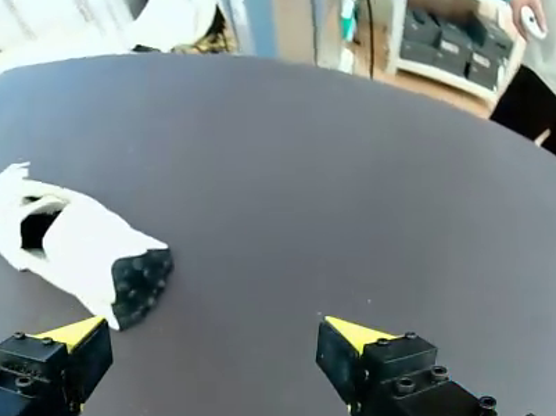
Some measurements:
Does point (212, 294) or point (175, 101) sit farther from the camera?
Farther: point (175, 101)

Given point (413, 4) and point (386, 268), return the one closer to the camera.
Looks like point (386, 268).

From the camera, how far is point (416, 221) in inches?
10.6 in, roughly.

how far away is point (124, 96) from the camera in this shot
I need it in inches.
The depth is 15.6 in.

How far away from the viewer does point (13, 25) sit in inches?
Maybe 94.8 in.

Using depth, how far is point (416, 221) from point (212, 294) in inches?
Somewhere around 8.1 in.

